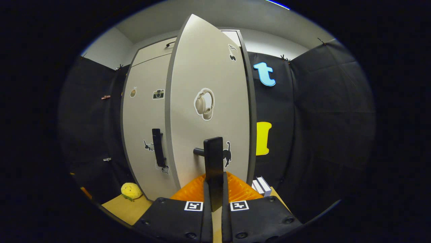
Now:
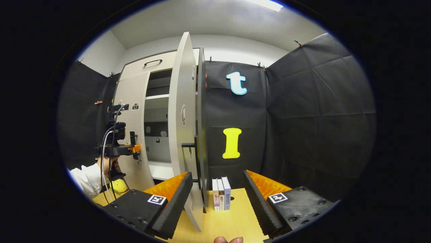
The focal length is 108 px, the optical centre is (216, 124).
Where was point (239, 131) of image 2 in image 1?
[270, 125]
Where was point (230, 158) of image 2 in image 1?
[259, 155]
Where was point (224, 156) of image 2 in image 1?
[256, 152]
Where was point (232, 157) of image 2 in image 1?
[261, 154]
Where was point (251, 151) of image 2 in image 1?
[279, 147]
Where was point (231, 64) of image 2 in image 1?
[256, 55]
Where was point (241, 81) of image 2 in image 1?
[269, 72]
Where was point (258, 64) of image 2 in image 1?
[282, 56]
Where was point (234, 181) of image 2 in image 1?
hidden
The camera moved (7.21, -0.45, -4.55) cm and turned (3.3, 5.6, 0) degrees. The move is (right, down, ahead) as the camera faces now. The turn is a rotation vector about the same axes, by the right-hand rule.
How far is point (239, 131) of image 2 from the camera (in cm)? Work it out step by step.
Same point in image 1: (270, 125)
Lens distortion: too large to triangulate
Estimated depth ~ 44.9 cm
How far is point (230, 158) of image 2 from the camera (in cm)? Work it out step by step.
Same point in image 1: (259, 155)
Lens distortion: too large to triangulate
Estimated depth ~ 44.1 cm
